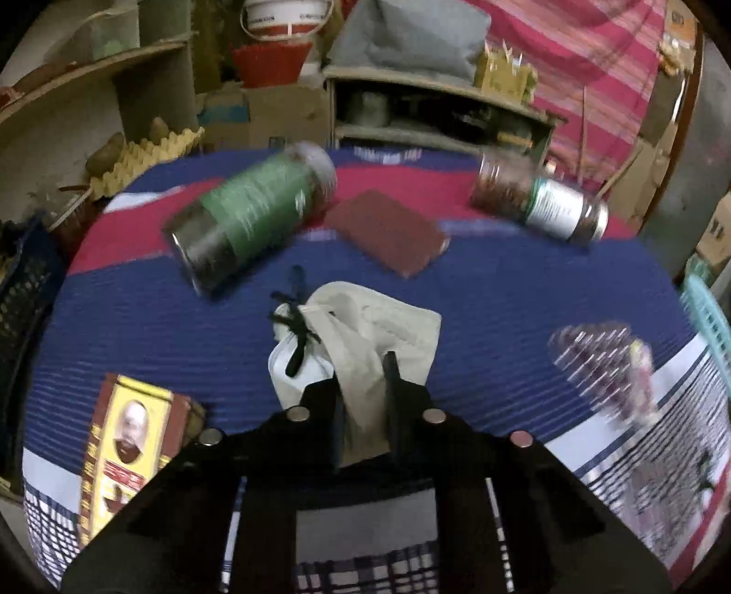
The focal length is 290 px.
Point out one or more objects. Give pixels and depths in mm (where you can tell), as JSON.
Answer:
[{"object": "black tie", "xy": [298, 332]}, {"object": "white-labelled jar", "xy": [541, 200], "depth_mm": 220}, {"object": "green-labelled jar", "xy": [255, 214], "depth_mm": 163}]

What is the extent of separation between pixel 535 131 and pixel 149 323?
110.1cm

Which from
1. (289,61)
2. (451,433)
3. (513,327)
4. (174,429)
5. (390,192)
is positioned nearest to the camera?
(451,433)

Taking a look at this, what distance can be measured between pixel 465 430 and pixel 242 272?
0.547 feet

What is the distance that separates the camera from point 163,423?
0.317 feet

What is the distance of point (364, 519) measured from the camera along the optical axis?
0.10 meters

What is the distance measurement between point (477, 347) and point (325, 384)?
0.10 meters

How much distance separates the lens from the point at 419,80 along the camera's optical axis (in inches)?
25.28

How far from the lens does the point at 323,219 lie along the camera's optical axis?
225 mm

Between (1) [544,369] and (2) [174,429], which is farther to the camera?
(1) [544,369]

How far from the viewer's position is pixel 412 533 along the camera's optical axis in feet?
0.31

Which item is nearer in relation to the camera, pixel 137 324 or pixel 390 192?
pixel 137 324

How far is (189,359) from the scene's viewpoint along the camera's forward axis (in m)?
0.14

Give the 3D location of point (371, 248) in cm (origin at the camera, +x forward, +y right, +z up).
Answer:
(20.1, 0.4, 3.4)

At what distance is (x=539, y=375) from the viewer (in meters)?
0.15

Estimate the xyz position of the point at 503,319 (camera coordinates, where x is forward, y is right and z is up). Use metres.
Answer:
(0.176, 0.093, -0.015)

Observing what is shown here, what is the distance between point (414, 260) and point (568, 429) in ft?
0.51

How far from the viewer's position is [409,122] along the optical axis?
2.842 ft
